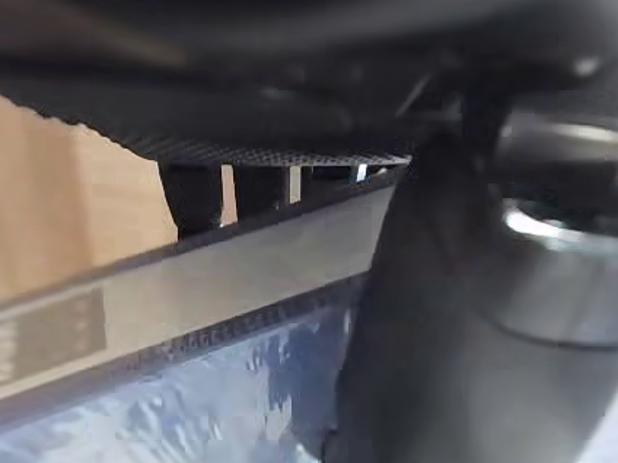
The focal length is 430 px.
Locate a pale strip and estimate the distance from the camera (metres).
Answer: x=235, y=281, 0.087 m
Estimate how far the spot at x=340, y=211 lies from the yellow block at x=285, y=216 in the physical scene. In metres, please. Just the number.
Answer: no yellow block in this image
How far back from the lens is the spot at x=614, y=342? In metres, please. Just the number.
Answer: 0.042
